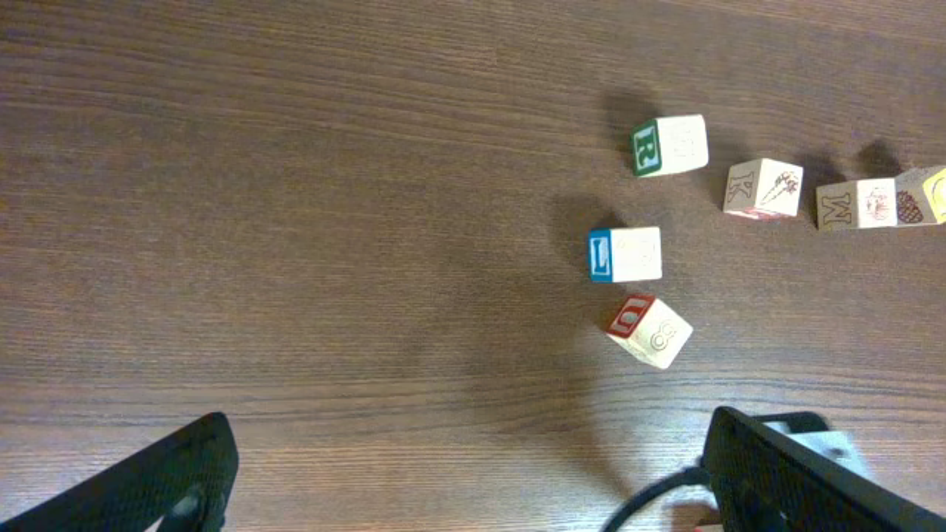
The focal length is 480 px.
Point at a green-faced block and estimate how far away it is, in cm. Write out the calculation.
Pixel: (645, 139)
Opposite edges: (642, 124), (648, 174)
Apparent size = √((648 - 642)² + (174 - 124)²) = 50 px
Actual size ≈ 3.0 cm
Depth = focal length × actual size / apparent size = 480 × 3.0 / 50 = 28.8 cm
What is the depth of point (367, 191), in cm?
27.2
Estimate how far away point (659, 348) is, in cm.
27.4
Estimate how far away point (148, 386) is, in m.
0.252
